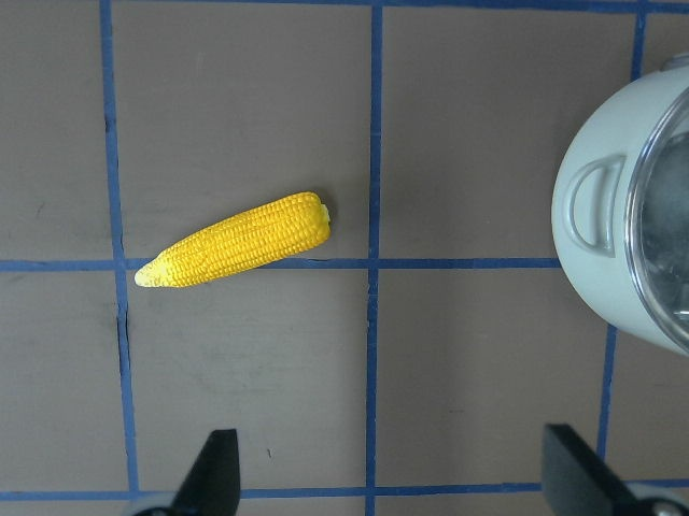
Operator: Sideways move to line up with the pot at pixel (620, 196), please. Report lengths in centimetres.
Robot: 17.7 right
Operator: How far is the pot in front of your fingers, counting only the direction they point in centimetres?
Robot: 19.3
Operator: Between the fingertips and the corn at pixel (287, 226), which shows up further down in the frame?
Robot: the fingertips
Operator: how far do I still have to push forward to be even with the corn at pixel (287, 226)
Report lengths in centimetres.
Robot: 26.9
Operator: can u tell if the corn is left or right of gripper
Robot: left
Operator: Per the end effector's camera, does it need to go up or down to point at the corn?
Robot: up
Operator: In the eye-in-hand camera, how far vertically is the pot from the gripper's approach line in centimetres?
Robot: 8.2 up
